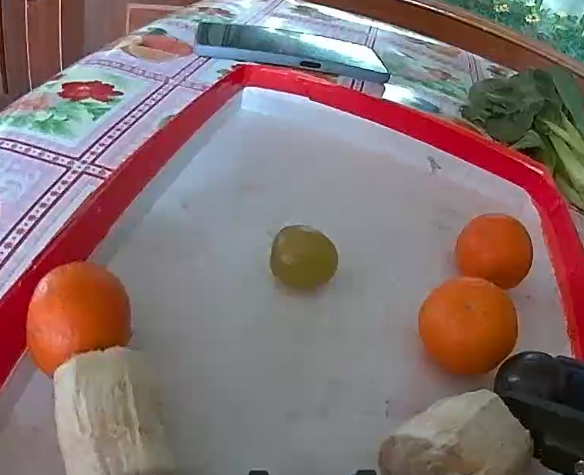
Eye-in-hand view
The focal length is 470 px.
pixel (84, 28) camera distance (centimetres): 121
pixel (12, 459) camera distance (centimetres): 11
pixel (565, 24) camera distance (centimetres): 109
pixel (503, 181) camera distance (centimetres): 28
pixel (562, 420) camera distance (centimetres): 11
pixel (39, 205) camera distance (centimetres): 19
